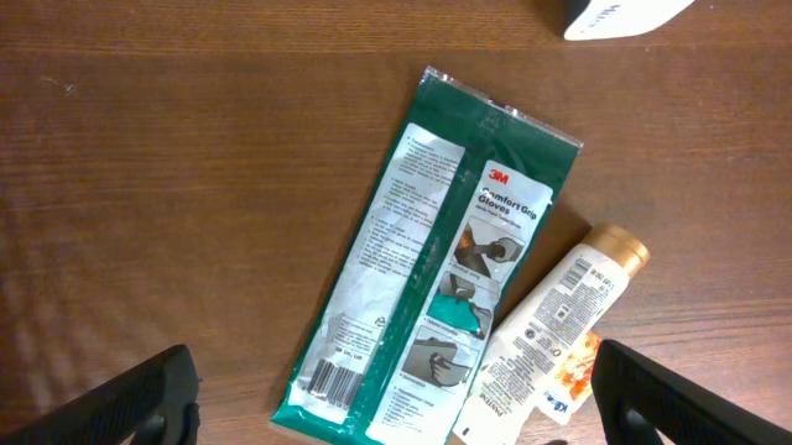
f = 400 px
How far forward of the tool tip is the packet near x=477, y=167, along the tool axis? Roughly is fine. 0.23 m
Please say whether the packet near x=477, y=167 lies to the right of the robot's hand. (yes/no) yes
